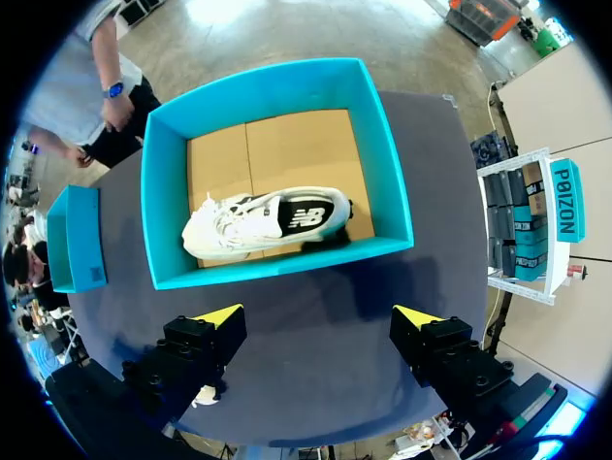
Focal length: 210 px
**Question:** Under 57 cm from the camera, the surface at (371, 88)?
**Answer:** Yes.

